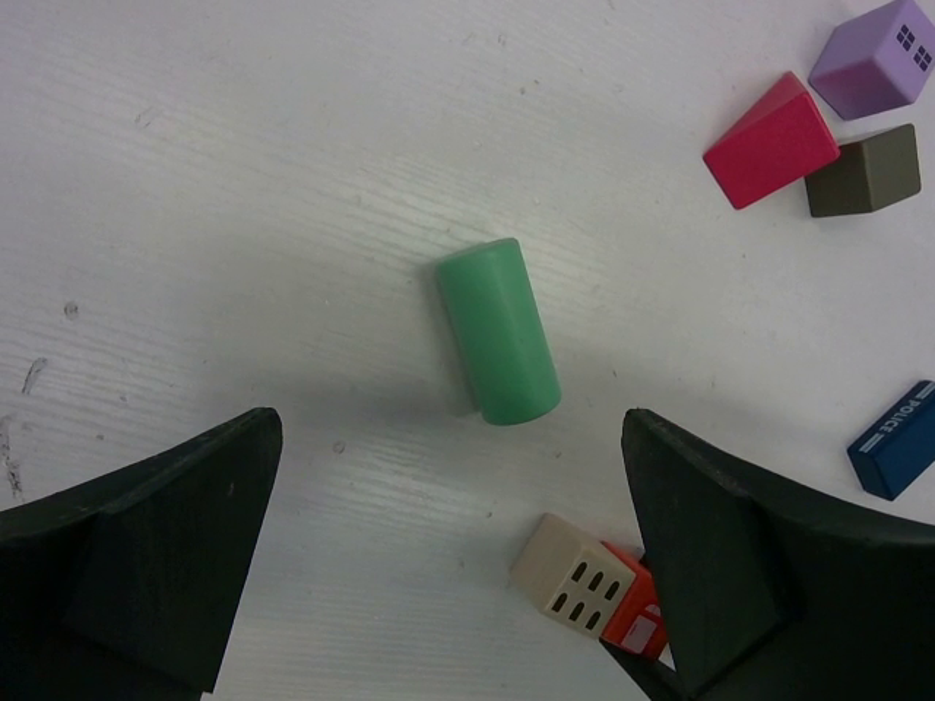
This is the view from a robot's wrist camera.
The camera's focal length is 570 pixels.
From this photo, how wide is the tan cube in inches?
Roughly 1.5 inches

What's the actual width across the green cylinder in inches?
Roughly 1.1 inches

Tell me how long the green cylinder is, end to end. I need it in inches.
Roughly 2.3 inches

